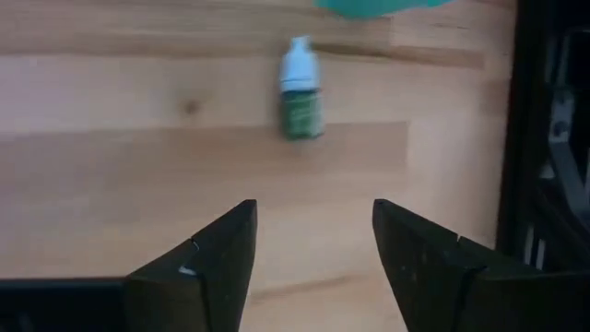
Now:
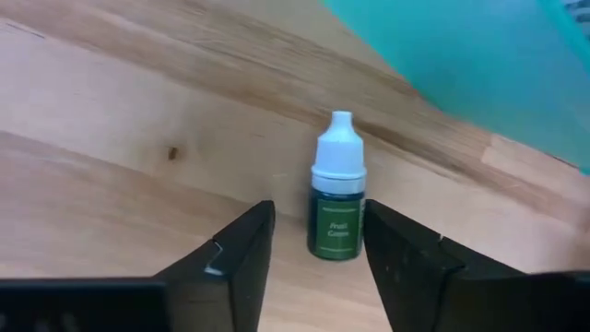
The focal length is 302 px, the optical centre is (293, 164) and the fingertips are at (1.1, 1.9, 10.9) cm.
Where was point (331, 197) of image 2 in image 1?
[294, 93]
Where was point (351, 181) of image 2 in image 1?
[308, 80]
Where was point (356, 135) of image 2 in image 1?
[308, 49]
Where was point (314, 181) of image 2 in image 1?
[281, 86]
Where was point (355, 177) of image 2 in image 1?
[310, 77]
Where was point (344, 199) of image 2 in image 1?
[303, 92]
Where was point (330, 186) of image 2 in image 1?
[292, 86]
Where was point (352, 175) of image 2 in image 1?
[308, 76]
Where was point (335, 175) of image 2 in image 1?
[295, 77]
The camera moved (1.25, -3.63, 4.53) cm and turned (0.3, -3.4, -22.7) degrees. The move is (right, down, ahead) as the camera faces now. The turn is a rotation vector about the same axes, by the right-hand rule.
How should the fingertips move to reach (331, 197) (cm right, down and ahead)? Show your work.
Match in image 1: (294, 93)
Lens distortion: small
Without the rotation = (294, 93) rotated by (-0.3, 3.4, 22.7) degrees = (339, 104)
Parallax in y = 104 − 197 = -93 px
Pixels from centre = 104 − 164 = -60 px
Depth = (focal length × move down − pixels from centre × move ahead) ÷ parallax = (302 × (-3.63) − (-60) × 4.53) ÷ (-93) = (-1096.26 − (-271.8)) ÷ (-93) = -824.46 ÷ (-93) = 8.9 cm
Right of the camera = (x − centre x) × depth ÷ focal length = (331 − 293) × 8.9 ÷ 302 = 1.1 cm
Down from the camera = (y − centre y) × depth ÷ focal length = (197 − 164) × 8.9 ÷ 302 = 1.0 cm
From the fingertips = (right, down, depth) − fingertips = (1.1, 1.0, 8.9) − (1.1, 1.9, 10.9) = (0.0, -0.9, -2.0) cm
If I closed now, would that point be between the fingertips? maybe
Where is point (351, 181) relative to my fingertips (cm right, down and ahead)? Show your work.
Match in image 1: (308, 80)
Lens distortion: small
Without the rotation = (308, 80) rotated by (-0.3, 3.4, 22.7) degrees = (357, 97)
Parallax in y = 97 − 181 = -84 px
Pixels from centre = 97 − 164 = -67 px
Depth = (focal length × move down − pixels from centre × move ahead) ÷ parallax = (302 × (-3.63) − (-67) × 4.53) ÷ (-84) = (-1096.26 − (-303.51)) ÷ (-84) = -792.75 ÷ (-84) = 9.4 cm
Right of the camera = (x − centre x) × depth ÷ focal length = (351 − 293) × 9.4 ÷ 302 = 1.8 cm
Down from the camera = (y − centre y) × depth ÷ focal length = (181 − 164) × 9.4 ÷ 302 = 0.5 cm
From the fingertips = (right, down, depth) − fingertips = (1.8, 0.5, 9.4) − (1.1, 1.9, 10.9) = (0.7, -1.4, -1.5) cm
If I closed now, would that point be between the fingertips? maybe
